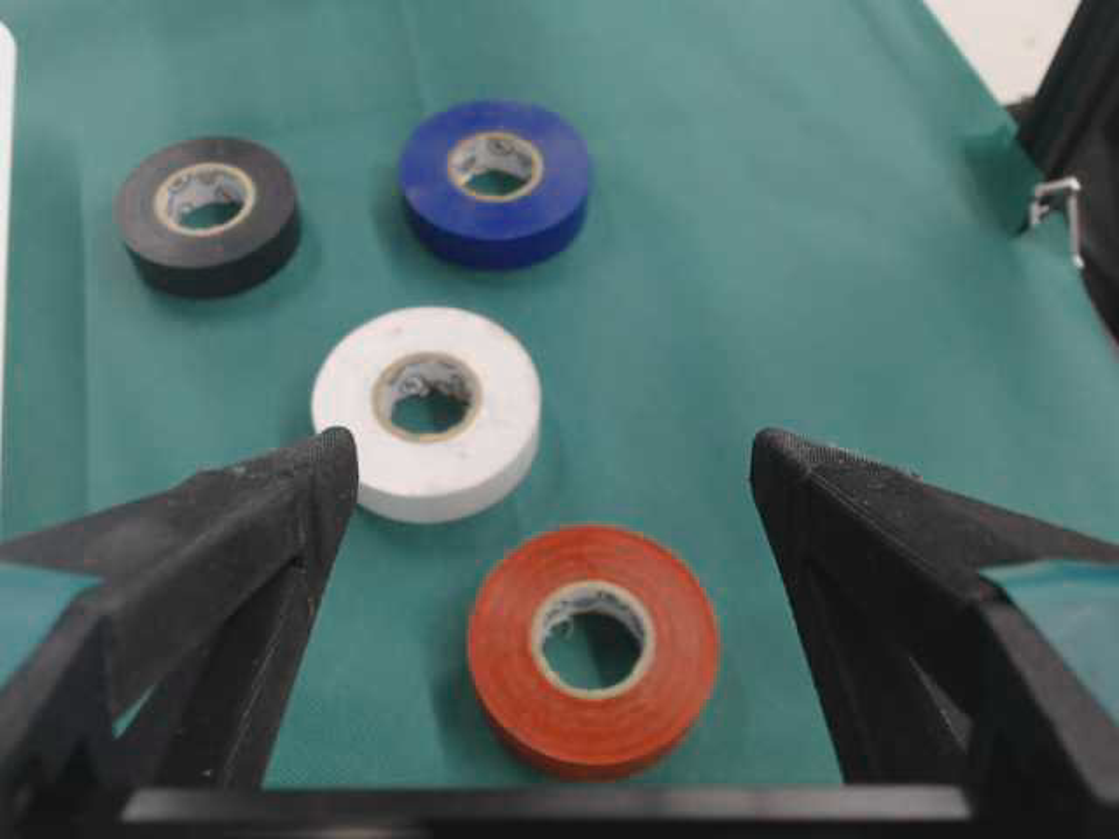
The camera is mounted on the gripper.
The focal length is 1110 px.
> How wide does the black roll at 215,261 measure?
2.6 inches
> How wide does the white tape roll at 444,476 measure?
3.0 inches
> Which sits further from the lens, the black roll at 215,261 or the orange tape?
the black roll
> distance from the black roll at 215,261 to the orange tape at 584,734?
8.6 inches
